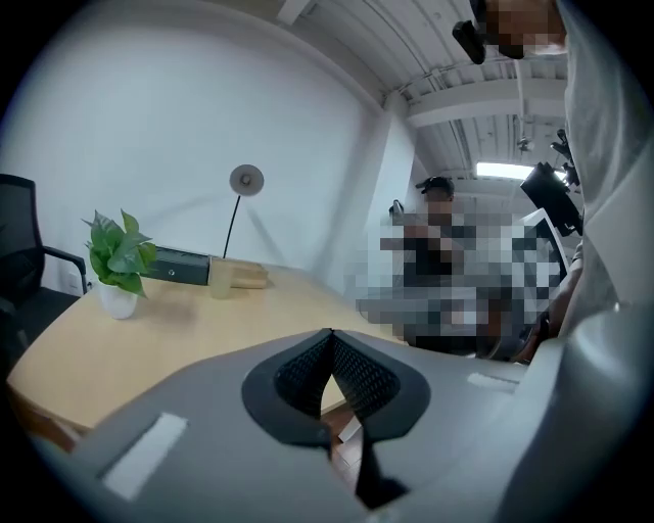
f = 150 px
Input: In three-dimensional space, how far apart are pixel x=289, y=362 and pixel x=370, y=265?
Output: Approximately 4.6ft
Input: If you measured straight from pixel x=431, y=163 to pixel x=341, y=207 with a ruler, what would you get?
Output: Approximately 7.5ft
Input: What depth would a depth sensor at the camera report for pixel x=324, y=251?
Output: Approximately 4.4ft
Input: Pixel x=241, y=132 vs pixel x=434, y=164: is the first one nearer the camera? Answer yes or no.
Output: Yes
